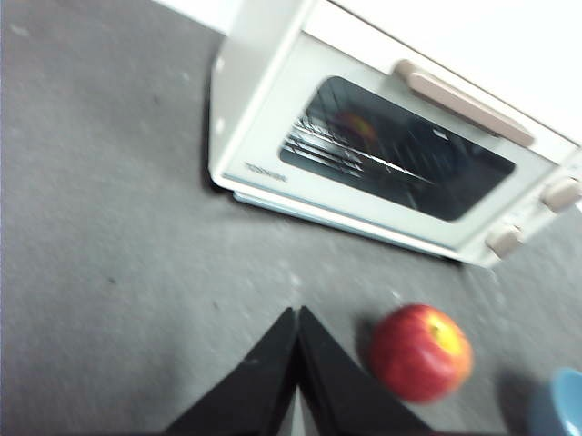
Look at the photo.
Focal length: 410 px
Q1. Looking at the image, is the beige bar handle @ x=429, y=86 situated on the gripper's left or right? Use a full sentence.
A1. In the photo, the beige bar handle @ x=429, y=86 is found to the right of the gripper.

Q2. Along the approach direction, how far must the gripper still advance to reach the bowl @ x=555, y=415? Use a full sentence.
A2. In the gripper's forward direction, the gap from the tips to the bowl @ x=555, y=415 measures 0.161 metres.

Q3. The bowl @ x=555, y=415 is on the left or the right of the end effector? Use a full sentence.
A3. To grasp the bowl @ x=555, y=415, the jaws have to slide right.

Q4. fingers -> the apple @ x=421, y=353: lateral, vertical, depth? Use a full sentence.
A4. Using the gripper's own axes, the move from the fingertips to the apple @ x=421, y=353 is 0.090 metres to the right, 0.129 metres down and 0.146 metres forward.

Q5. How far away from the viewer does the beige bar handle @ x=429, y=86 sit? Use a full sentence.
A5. The beige bar handle @ x=429, y=86 is at a depth of 0.292 metres.

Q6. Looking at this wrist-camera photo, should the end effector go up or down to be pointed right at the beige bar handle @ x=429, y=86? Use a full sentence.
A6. In the wrist camera image, pointing straight at the beige bar handle @ x=429, y=86 requires the gripper to move up.

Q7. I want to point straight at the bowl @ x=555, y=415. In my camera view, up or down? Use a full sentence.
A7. To be aimed dead at the bowl @ x=555, y=415, I should move in my camera view down.

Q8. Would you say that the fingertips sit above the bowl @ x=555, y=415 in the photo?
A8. Yes.

